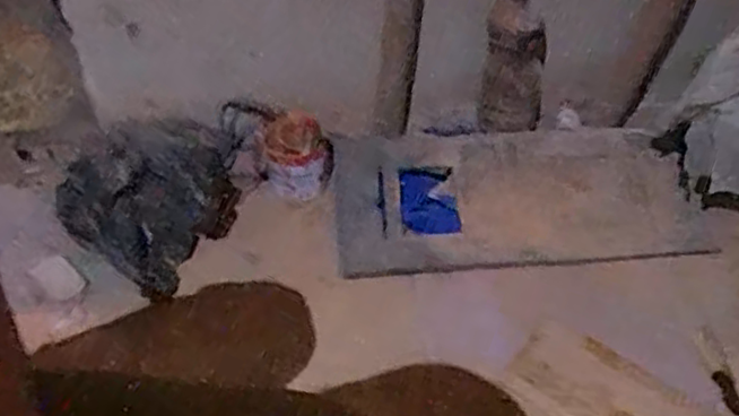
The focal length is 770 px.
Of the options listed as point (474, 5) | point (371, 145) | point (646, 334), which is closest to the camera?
point (646, 334)

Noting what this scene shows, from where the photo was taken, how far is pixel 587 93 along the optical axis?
1372mm

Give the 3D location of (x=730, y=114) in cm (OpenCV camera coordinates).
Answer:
(53.9, -13.9, 110.7)

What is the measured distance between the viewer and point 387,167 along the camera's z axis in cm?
130.5

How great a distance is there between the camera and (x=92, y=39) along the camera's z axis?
1256 mm

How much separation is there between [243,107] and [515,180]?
1.591ft

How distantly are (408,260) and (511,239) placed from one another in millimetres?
170

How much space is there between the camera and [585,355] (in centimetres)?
107.8

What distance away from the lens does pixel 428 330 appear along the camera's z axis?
115.6 cm

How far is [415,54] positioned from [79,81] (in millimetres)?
554

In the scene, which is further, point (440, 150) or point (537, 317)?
point (440, 150)

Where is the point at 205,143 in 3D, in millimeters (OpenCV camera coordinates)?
(-280, -111, 1336)

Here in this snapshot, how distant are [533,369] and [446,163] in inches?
15.32

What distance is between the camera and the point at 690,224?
121.2cm

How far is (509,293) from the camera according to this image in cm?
115.3

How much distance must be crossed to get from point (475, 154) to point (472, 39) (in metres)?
0.19

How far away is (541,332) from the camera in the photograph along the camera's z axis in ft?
3.61

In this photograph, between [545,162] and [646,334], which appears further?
[545,162]

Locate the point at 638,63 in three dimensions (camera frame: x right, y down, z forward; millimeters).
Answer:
(431, -231, 1196)

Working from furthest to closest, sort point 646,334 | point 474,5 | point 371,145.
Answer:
point 371,145
point 474,5
point 646,334

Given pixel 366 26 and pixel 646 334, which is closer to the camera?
pixel 646 334

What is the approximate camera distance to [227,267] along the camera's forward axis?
1.24 m

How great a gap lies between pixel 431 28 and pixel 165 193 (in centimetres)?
52.2
